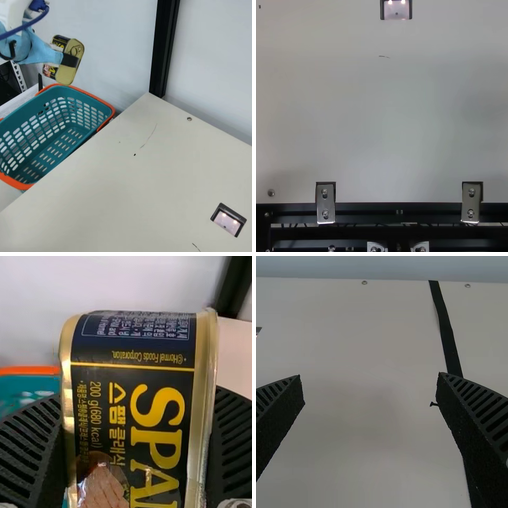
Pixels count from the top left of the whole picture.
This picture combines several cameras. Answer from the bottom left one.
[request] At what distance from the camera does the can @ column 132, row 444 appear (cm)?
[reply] 10.3cm
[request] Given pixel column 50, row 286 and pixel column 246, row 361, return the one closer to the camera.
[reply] pixel column 246, row 361
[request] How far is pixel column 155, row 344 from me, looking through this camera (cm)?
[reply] 9.7cm
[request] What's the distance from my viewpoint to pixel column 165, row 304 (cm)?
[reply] 51.4cm
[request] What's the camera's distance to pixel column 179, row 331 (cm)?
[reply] 9.8cm
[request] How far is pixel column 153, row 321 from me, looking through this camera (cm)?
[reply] 10.2cm
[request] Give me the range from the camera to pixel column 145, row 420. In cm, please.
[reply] 10.0cm
